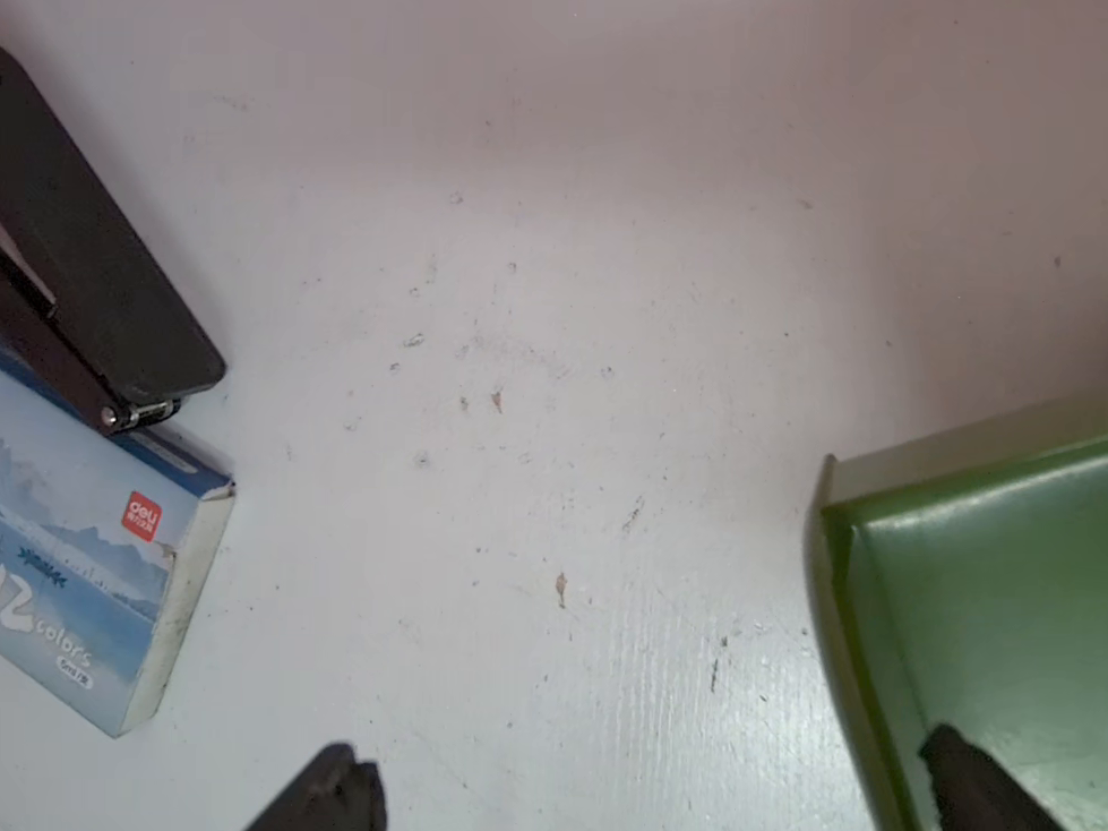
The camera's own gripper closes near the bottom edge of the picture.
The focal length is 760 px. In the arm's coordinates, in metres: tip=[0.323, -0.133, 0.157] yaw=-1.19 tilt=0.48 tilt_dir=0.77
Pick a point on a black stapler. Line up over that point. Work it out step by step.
Black stapler: at (35, 223)
Where the gripper would land: (732, 515)
Offset right in the image ≈ -0.230 m
Offset up in the image ≈ 0.089 m
Image right, in the arm's axes = (cos(yaw), sin(yaw)) = (cos(-1.19), sin(-1.19)) = (0.372, -0.928)
Image up, in the arm's axes = (-sin(yaw), cos(yaw)) = (0.928, 0.372)
Move = offset right * image right + offset up * image up = -0.230 * (0.372, -0.928) + 0.089 * (0.928, 0.372) = (-0.003, 0.247) m
Goal = tip + move = (0.323, -0.133) + (-0.003, 0.247) = (0.320, 0.114) m
Distance to move = sqrt((-0.003)^2 + 0.247^2) = 0.247 m
Lined up already (within 0.02 m)? 0.247 >= 0.02, so no
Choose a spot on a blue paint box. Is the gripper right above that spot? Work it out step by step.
Blue paint box: at (11, 491)
Where the gripper would land: (732, 515)
Offset right in the image ≈ -0.269 m
Offset up in the image ≈ -0.001 m
Image right, in the arm's axes = (cos(yaw), sin(yaw)) = (cos(-1.19), sin(-1.19)) = (0.372, -0.928)
Image up, in the arm's axes = (-sin(yaw), cos(yaw)) = (0.928, 0.372)
Move = offset right * image right + offset up * image up = -0.269 * (0.372, -0.928) + (-0.001) * (0.928, 0.372) = (-0.101, 0.249) m
Goal = tip + move = (0.323, -0.133) + (-0.101, 0.249) = (0.222, 0.116) m
Distance to move = sqrt((-0.101)^2 + 0.249^2) = 0.269 m
Lined up (within 0.02 m)? 0.269 >= 0.02, so no
